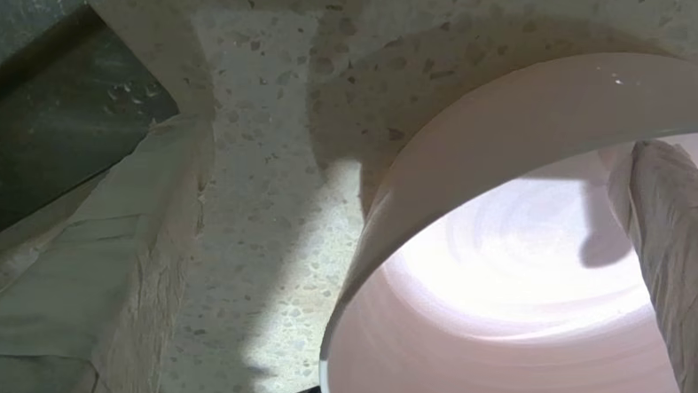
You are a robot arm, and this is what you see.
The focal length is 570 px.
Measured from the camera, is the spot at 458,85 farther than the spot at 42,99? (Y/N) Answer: N
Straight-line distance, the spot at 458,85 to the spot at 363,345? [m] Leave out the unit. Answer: 0.064
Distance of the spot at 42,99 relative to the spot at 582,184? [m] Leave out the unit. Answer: 0.355
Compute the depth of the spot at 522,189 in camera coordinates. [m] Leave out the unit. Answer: 0.141
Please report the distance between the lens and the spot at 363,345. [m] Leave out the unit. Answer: 0.137
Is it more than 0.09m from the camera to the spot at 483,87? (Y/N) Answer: Y
